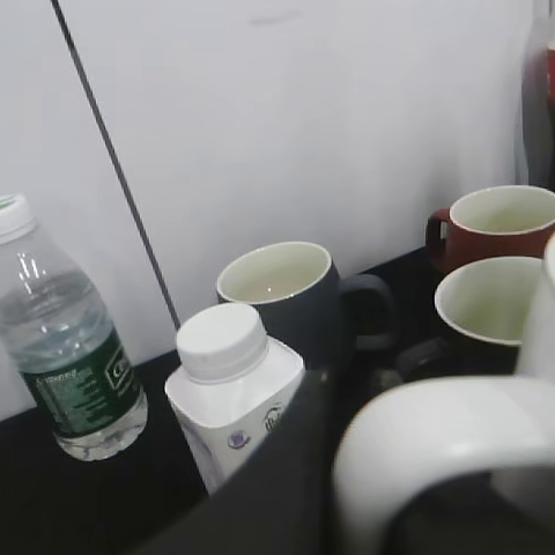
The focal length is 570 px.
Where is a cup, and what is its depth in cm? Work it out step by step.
Position in the image: (289, 282)
Endpoints: (250, 252), (379, 350)
Size in the image = √((379 - 250)² + (350 - 252)²) = 162 px
Real size ≈ 11.3 cm
Distance = focal length · real size / size in the image = 570 · 11.3 / 162 = 39.8 cm
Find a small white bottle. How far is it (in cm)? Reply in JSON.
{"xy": [230, 390], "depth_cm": 23.6}
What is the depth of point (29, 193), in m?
0.375
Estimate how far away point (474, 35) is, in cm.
48.7
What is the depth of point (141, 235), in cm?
41.5
